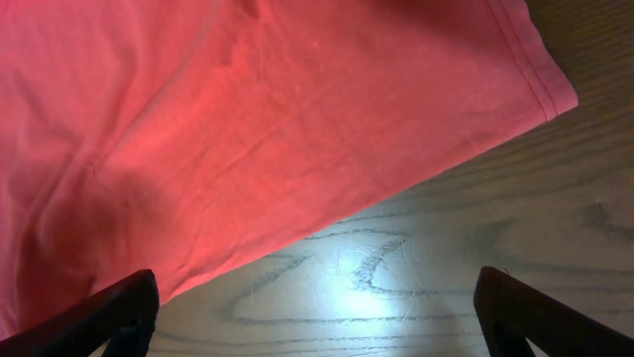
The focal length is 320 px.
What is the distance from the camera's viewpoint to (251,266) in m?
0.292

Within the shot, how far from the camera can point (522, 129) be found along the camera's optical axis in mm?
222

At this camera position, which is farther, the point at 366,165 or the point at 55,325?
the point at 366,165

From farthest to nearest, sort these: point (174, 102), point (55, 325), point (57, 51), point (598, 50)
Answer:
point (57, 51) → point (174, 102) → point (598, 50) → point (55, 325)

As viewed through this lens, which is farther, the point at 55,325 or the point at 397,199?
the point at 397,199

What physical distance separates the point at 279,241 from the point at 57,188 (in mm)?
245

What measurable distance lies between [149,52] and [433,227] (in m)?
0.279

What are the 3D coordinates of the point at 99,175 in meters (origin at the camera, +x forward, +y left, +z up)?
(0.313, 0.211, 0.002)

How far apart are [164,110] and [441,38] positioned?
0.230m

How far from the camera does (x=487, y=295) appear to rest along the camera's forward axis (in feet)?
0.286

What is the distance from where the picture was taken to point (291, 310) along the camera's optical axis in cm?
29.1

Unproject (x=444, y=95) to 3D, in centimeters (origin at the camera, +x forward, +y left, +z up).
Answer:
(23.0, -9.3, 5.8)

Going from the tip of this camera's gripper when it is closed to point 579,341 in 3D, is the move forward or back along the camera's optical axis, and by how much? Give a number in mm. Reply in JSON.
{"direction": "back", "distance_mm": 35}

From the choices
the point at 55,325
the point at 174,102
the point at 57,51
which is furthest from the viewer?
the point at 57,51

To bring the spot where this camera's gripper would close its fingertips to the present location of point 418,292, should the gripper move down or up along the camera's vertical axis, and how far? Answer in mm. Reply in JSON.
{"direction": "down", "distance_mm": 59}

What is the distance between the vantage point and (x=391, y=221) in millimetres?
255

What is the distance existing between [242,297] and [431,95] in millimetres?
239

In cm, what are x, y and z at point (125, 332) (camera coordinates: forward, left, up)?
(8.4, 5.0, -4.1)

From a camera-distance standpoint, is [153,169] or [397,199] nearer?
[397,199]

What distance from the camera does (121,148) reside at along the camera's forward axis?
0.978ft

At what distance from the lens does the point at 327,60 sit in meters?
0.244

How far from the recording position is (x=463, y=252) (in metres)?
0.246

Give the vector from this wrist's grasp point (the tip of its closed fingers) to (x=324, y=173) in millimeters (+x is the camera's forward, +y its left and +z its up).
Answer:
(165, -9, 38)

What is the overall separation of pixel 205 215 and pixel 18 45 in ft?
0.813

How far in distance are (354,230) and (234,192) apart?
0.109 meters

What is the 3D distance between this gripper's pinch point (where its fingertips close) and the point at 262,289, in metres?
0.216

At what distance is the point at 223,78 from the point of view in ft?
0.869
